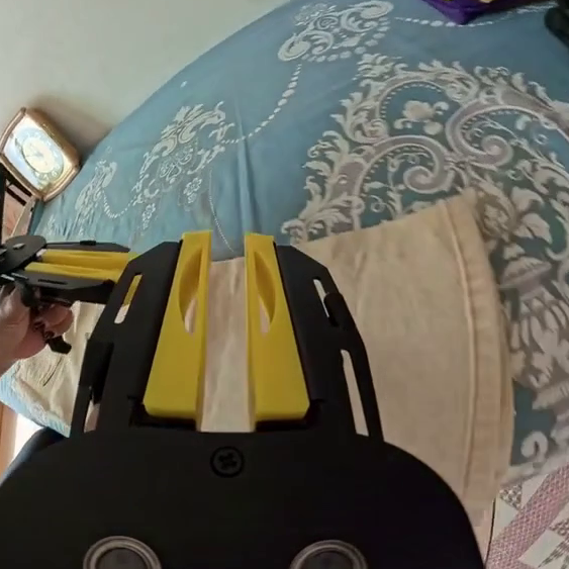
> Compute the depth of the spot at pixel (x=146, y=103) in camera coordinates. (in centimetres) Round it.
72 cm.
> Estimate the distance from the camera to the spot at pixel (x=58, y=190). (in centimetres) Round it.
88 cm.
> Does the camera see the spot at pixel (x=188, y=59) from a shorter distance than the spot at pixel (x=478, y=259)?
No.
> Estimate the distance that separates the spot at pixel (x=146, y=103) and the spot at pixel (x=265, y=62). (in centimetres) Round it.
51 cm.
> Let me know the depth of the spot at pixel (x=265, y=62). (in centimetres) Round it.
46 cm.
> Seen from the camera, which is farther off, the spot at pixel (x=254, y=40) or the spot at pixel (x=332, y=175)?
The spot at pixel (x=254, y=40).
